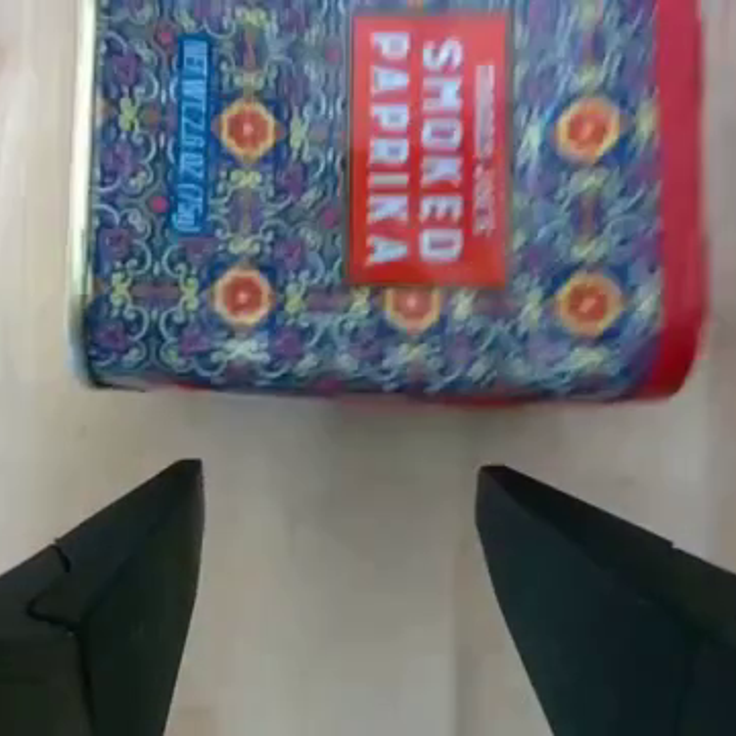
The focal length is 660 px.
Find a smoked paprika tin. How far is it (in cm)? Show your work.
Position in the image: (387, 201)
Opposite edges: (74, 202), (700, 202)
Apparent span = 700 - 74 = 626 px
Real span ≈ 7.8 cm
Depth = focal length * real span / apparent span = 660 * 7.8 / 626 = 8.2 cm
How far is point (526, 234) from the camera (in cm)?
8.6
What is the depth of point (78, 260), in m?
0.08
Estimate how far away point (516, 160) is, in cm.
8.6
